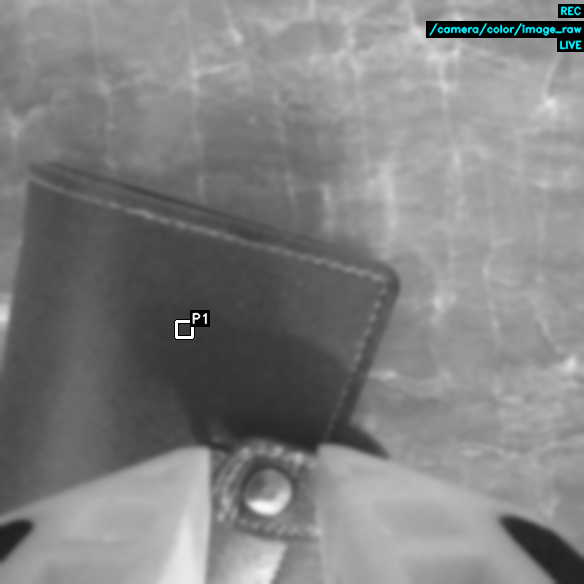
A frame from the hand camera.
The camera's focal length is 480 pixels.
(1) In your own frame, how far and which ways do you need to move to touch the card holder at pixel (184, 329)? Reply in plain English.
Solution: The fingertips will meet the card holder at pixel (184, 329) after a gripper-frame move of 1.6 centimeters left, 2.4 centimeters up and 1.2 centimeters forward.
